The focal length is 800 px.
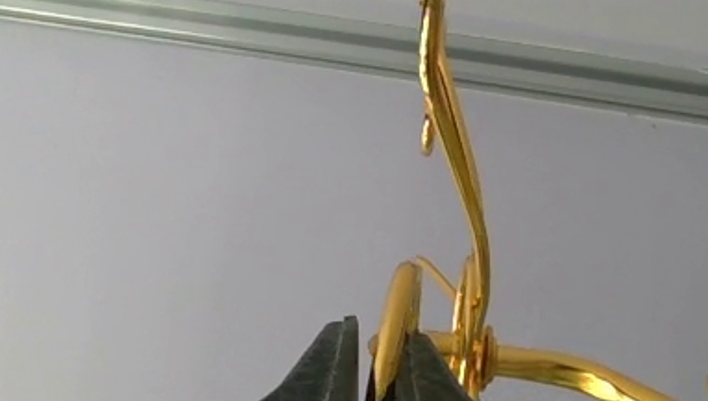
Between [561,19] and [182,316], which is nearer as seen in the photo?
[561,19]

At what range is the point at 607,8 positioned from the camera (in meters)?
0.498

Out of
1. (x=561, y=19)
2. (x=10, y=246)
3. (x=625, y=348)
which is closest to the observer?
(x=561, y=19)

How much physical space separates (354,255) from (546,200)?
0.148 meters

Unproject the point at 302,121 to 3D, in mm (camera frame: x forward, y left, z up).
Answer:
(611, 38, 59)

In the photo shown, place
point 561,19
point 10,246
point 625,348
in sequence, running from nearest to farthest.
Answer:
point 561,19 < point 625,348 < point 10,246

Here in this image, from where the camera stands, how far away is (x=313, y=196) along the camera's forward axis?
60.1cm

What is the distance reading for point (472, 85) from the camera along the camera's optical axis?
60.1 cm

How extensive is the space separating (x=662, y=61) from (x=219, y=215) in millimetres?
339

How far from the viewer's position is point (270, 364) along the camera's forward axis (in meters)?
0.582

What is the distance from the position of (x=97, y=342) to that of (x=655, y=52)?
450mm

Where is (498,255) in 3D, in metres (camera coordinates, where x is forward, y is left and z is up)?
(0.584, -0.107, -0.041)

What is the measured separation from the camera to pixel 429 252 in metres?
0.588

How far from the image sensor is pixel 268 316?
1.929 ft

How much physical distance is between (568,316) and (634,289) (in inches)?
2.09

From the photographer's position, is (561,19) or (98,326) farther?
(98,326)

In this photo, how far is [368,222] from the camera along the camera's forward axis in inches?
23.41

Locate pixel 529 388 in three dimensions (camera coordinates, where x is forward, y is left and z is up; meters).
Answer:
(0.566, -0.128, -0.137)

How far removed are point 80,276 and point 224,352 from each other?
0.123m

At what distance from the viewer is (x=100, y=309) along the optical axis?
59.7 cm

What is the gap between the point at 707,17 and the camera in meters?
0.484

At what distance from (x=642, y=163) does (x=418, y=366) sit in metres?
0.517

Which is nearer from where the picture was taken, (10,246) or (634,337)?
(634,337)
